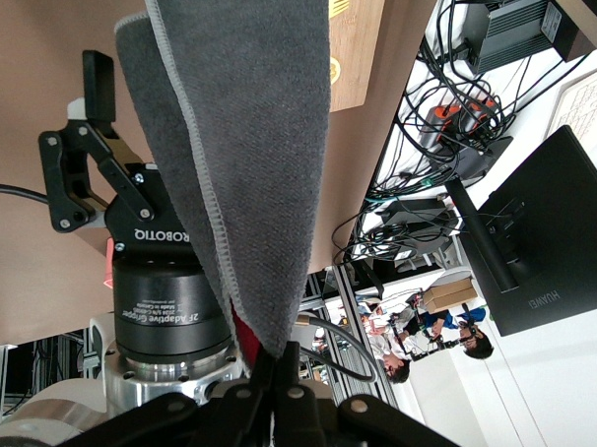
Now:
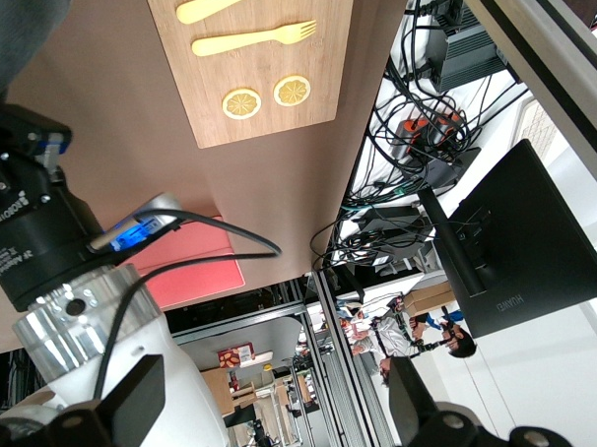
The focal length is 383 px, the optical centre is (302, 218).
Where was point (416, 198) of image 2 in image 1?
[443, 190]
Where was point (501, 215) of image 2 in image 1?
[537, 206]
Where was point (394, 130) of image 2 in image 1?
[424, 117]
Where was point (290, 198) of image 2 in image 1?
hidden
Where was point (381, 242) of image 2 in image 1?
[405, 236]
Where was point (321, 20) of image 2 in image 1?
out of view
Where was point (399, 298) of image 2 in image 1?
[418, 295]
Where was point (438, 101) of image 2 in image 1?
[473, 86]
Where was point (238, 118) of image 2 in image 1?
hidden
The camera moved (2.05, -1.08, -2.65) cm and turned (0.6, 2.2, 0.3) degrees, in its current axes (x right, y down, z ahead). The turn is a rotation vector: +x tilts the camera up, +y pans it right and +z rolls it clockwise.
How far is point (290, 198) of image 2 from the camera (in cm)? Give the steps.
In image 1: hidden, so can't triangulate
Depth ~ 92.3 cm
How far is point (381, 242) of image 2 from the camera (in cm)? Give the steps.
In image 1: (405, 236)
Lens distortion: small
With the camera's turn undone = (405, 236) rotated by (-0.6, -2.2, -0.3) degrees = (390, 239)
Disparity in x = 390 - 381 = 9 px, too small to triangulate
Depth ~ 128.8 cm
